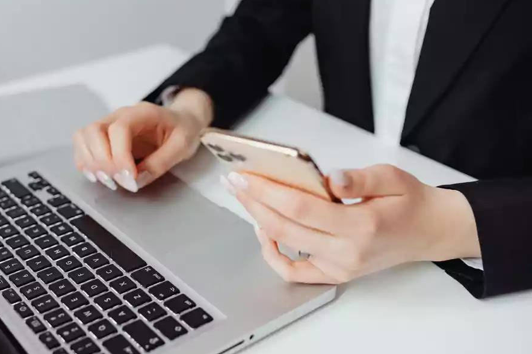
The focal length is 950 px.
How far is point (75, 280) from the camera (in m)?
0.821
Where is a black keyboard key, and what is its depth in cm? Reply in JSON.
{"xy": [108, 243], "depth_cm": 87.5}
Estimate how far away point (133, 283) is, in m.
0.814
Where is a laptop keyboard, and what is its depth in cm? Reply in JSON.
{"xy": [69, 276], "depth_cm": 82.8}
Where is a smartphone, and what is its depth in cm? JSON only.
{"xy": [268, 161], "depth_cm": 75.5}
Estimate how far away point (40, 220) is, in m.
0.917
